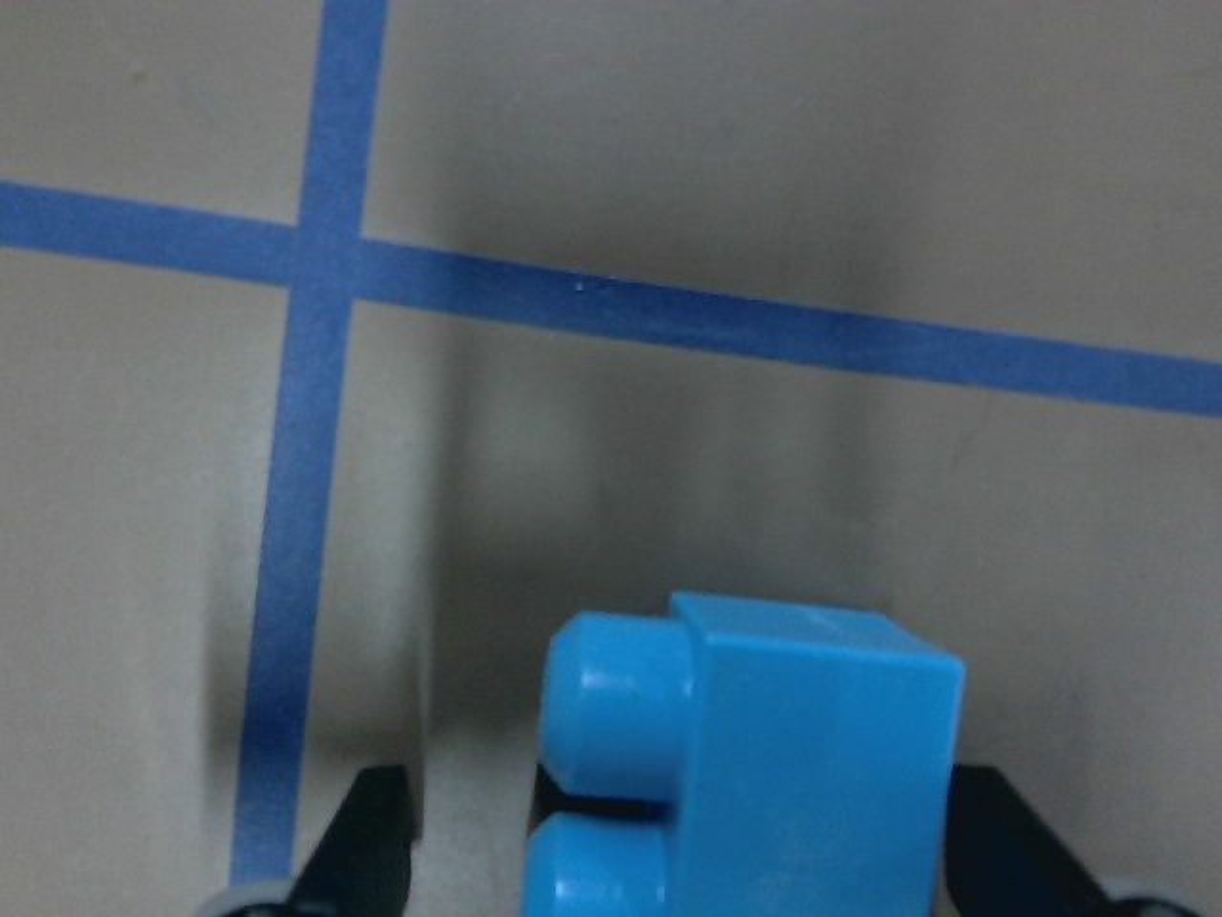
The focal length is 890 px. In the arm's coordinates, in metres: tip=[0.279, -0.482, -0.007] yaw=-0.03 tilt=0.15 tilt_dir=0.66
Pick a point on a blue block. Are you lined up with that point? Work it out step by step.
Blue block: pixel (787, 730)
Spot straight below the gripper: (684, 779)
Error right in the picture ≈ 0.007 m
Error up in the picture ≈ 0.021 m
Picture right, in the arm's axes = (cos(yaw), sin(yaw)) = (cos(-0.03), sin(-0.03)) = (1.000, -0.030)
Picture up, in the arm's axes = (-sin(yaw), cos(yaw)) = (0.030, 1.000)
Move = error right × picture right + error up × picture up = 0.007 × (1.000, -0.030) + 0.021 × (0.030, 1.000) = (0.008, 0.021) m
Target = tip + move = (0.279, -0.482) + (0.008, 0.021) = (0.287, -0.461) m
Length of the move = √(0.008² + 0.021²) = 0.022 m
Lined up (within 0.02 m)? 0.022 ≥ 0.02, so no
